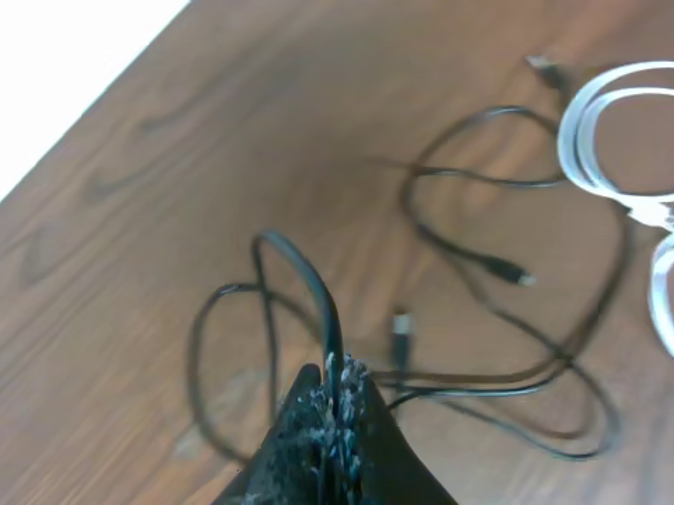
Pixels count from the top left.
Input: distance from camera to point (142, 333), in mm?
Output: Point (142, 333) appears at a camera distance of 358 mm.
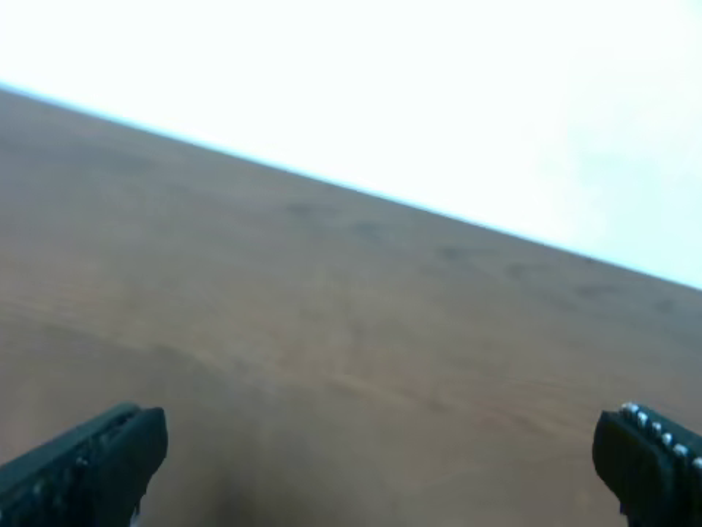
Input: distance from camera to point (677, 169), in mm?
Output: Point (677, 169) appears at a camera distance of 625 mm.
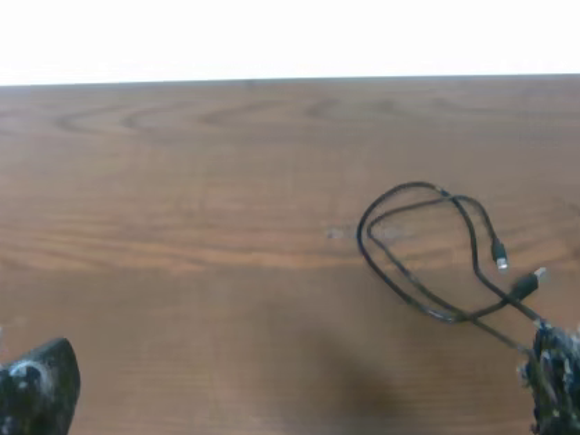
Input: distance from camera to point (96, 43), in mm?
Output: Point (96, 43) appears at a camera distance of 623 mm.
